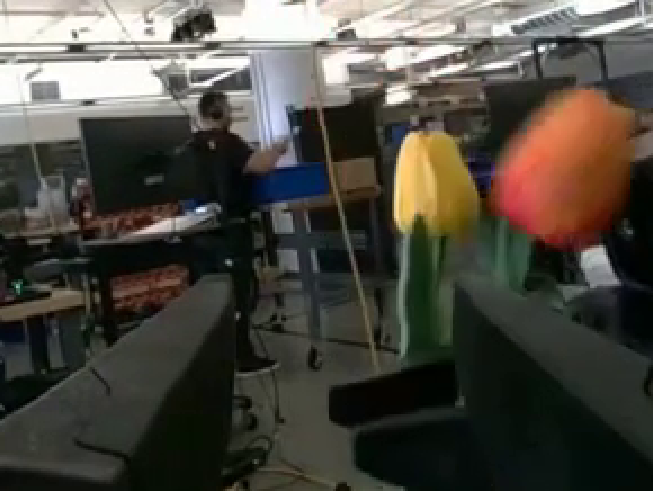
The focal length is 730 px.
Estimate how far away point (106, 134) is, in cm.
310.6
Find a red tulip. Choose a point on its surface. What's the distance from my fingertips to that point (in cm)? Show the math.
Where the fingertips would meet: at (349, 305), depth ≈ 11.0 cm
Red tulip: at (561, 170), depth ≈ 19.3 cm
Ahead = object depth − fingertip depth = 19.3 − 11.0 = 8.3 cm
Right of the fingertips ≈ 6.4 cm
Down from the fingertips ≈ -2.1 cm
Distance = √(ahead² + right² + down²) = √(8.3² + 6.4² + (-2.1)²) = 10.7 cm
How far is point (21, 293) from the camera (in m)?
2.678
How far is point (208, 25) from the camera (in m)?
5.733
